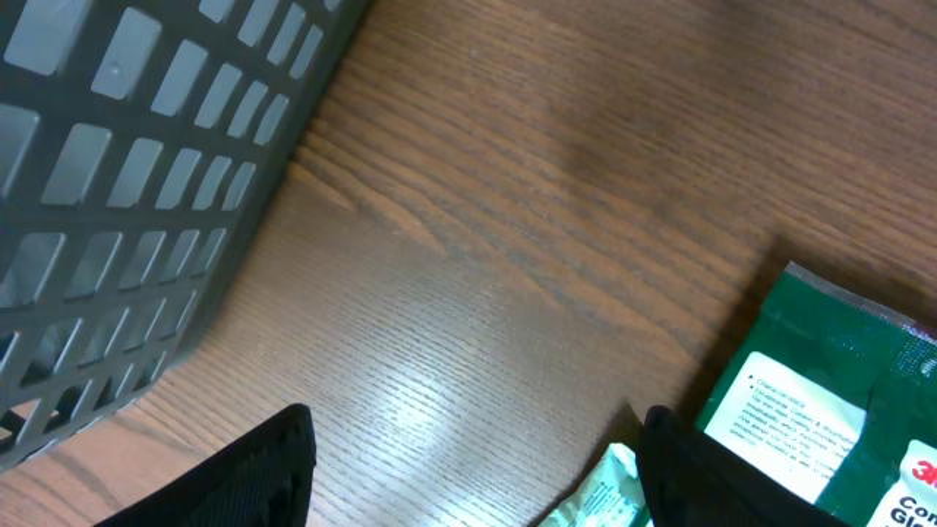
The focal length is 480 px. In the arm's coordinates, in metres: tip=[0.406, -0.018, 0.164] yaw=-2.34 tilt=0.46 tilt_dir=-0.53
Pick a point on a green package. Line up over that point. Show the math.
Green package: at (822, 409)
Going straight down, the gripper lands at: (506, 321)
Gap right in the image ~ 0.142 m
Gap up in the image ~ -0.030 m
Image right, in the arm's axes = (cos(yaw), sin(yaw)) = (cos(-2.34), sin(-2.34)) = (-0.696, -0.718)
Image up, in the arm's axes = (-sin(yaw), cos(yaw)) = (0.718, -0.696)
Move = gap right * image right + gap up * image up = 0.142 * (-0.696, -0.718) + (-0.030) * (0.718, -0.696) = (-0.120, -0.081) m
Goal = tip + move = (0.406, -0.018) + (-0.120, -0.081) = (0.286, -0.099) m
Distance to move = sqrt((-0.120)**2 + (-0.081)**2) = 0.145 m
Already lined up (within 0.02 m)? 0.145 >= 0.02, so no
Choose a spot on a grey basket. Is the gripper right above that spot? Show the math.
Grey basket: at (161, 90)
Going straight down, the gripper lands at: (506, 321)
Gap right in the image ~ -0.108 m
Gap up in the image ~ 0.090 m
Image right, in the arm's axes = (cos(yaw), sin(yaw)) = (cos(-2.34), sin(-2.34)) = (-0.696, -0.718)
Image up, in the arm's axes = (-sin(yaw), cos(yaw)) = (0.718, -0.696)
Move = gap right * image right + gap up * image up = -0.108 * (-0.696, -0.718) + 0.090 * (0.718, -0.696) = (0.140, 0.015) m
Goal = tip + move = (0.406, -0.018) + (0.140, 0.015) = (0.546, -0.003) m
Distance to move = sqrt(0.140**2 + 0.015**2) = 0.141 m
Lined up (within 0.02 m)? 0.141 >= 0.02, so no
